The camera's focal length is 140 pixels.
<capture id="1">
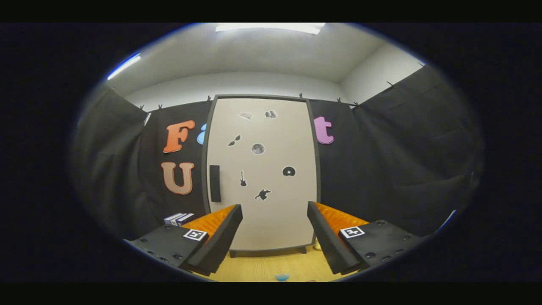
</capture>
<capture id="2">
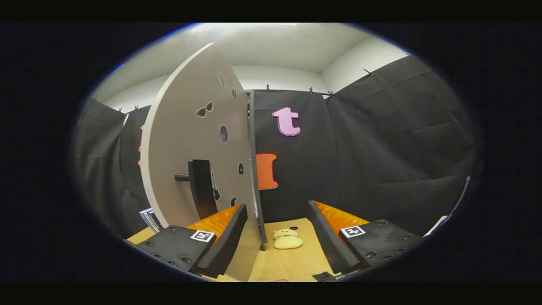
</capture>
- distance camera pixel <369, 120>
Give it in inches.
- around 32.2 inches
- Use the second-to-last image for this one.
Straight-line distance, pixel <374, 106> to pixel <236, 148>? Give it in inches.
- around 51.0 inches
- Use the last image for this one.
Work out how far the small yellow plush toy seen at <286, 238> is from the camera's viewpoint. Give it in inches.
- around 24.1 inches
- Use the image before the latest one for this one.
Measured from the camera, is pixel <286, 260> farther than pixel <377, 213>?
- no
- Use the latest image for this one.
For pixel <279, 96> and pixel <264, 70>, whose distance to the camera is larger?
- pixel <264, 70>
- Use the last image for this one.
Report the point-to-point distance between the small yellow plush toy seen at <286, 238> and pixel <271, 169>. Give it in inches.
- around 21.1 inches
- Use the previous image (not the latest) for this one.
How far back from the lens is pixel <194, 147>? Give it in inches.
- around 37.2 inches
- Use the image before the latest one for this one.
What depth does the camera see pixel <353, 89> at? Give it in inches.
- around 75.4 inches
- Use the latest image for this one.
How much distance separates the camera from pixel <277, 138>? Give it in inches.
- around 39.2 inches
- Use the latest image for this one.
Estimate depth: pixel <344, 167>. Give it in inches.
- around 40.2 inches
